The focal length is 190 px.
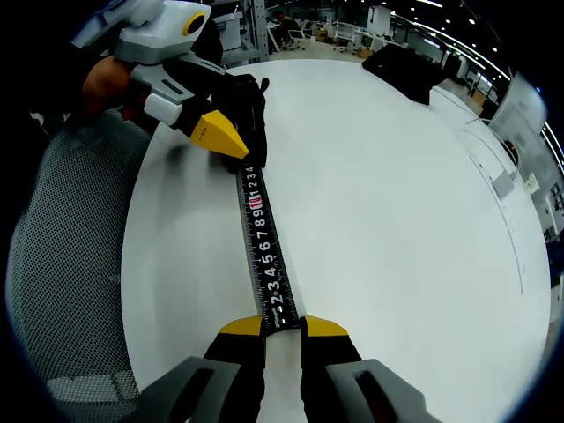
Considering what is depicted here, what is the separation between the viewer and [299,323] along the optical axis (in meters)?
0.104

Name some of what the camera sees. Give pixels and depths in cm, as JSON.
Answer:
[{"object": "blade", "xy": [262, 239], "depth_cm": 12.6}, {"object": "case", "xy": [248, 107], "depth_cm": 14.1}]

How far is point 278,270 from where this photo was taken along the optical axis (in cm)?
11.7

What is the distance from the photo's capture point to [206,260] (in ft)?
0.471

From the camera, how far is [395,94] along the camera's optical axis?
28.4 centimetres

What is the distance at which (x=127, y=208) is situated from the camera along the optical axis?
174 millimetres

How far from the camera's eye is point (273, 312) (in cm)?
10.6

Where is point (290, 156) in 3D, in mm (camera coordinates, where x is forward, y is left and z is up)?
(188, -7, 71)

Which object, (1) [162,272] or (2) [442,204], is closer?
(1) [162,272]

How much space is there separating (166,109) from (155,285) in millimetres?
151

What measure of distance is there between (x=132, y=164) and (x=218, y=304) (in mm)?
245

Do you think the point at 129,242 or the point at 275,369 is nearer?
the point at 275,369

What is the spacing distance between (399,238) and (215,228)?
165 millimetres

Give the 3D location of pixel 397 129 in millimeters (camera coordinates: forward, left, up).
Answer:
(218, -172, 144)

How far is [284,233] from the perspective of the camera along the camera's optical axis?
0.151 m

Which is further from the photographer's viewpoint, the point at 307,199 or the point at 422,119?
the point at 422,119

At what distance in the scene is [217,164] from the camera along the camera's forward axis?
0.191m

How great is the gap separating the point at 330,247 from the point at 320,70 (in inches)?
16.84
